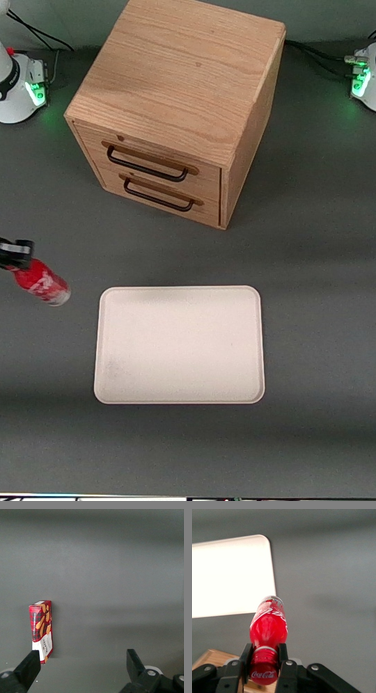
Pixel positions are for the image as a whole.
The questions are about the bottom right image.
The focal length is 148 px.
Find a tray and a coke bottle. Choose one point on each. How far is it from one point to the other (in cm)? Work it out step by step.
Tray: at (222, 574), depth ≈ 53.5 cm
Coke bottle: at (268, 626), depth ≈ 17.0 cm
Gap across the image ≈ 22.0 cm
Depth gap = 53.5 - 17.0 = 36.5 cm
Distance = sqrt(gap across the image^2 + depth gap^2) = sqrt(22.0^2 + 36.5^2) = 42.6 cm
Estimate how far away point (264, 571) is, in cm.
52.1
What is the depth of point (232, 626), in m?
0.584
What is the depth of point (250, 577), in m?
0.530
